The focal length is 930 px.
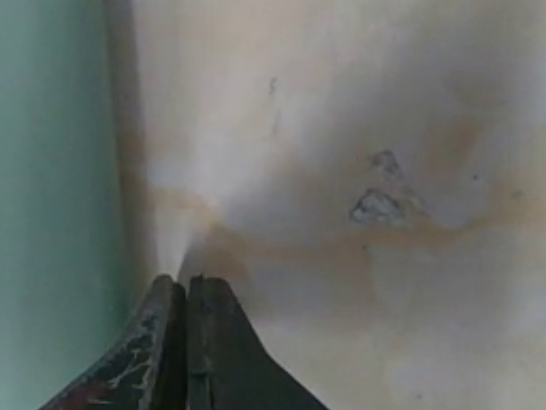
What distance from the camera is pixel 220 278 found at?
14.4 centimetres

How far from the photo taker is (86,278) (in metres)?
0.14

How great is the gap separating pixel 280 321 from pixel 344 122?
3.4 centimetres

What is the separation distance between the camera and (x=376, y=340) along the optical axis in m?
0.15

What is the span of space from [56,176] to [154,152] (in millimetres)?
18

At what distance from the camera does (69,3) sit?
13.3 centimetres

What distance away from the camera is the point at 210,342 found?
112mm

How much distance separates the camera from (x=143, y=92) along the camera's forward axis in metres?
0.15

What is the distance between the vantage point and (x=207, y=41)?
14.2 centimetres

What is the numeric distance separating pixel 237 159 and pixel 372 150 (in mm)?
21

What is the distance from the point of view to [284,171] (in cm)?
14.4

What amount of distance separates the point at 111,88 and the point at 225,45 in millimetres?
21

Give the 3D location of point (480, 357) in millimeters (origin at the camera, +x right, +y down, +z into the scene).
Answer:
(31, 23, 143)

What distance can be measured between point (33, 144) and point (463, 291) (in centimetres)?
6.8

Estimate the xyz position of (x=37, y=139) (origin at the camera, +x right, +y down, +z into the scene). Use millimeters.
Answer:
(-36, -10, 137)

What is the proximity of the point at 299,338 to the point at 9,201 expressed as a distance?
51 millimetres

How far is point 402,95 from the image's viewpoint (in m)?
0.14

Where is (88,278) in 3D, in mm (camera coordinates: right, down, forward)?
(-29, 11, 143)
